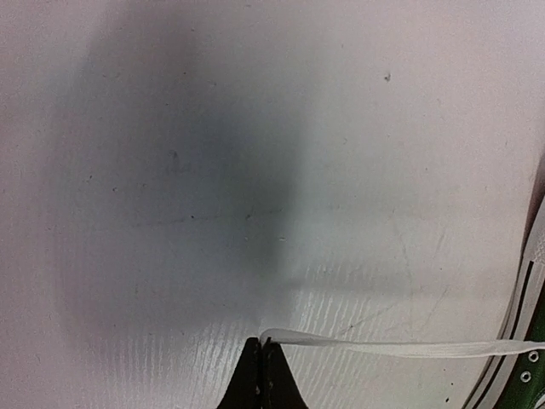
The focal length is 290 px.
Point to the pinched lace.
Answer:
(400, 347)

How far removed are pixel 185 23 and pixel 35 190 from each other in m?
0.088

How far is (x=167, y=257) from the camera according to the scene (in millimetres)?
103

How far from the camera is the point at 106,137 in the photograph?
0.310 ft

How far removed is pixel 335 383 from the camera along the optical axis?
127 millimetres

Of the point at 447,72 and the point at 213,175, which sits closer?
the point at 213,175

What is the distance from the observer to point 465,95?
13.2cm

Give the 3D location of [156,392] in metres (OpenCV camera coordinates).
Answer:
(-0.050, 0.088, 0.106)

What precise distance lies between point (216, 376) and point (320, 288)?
0.201 feet

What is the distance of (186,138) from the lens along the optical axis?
0.101 m

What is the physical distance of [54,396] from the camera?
9.4cm

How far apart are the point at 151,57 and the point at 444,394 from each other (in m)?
0.276

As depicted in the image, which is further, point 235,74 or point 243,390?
point 235,74

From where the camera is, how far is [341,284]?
0.121 metres

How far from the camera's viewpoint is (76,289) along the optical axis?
9.6 centimetres

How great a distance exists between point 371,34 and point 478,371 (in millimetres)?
256

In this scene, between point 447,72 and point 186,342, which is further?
point 447,72

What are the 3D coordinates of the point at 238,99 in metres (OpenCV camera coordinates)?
(-0.010, -0.038, 0.105)
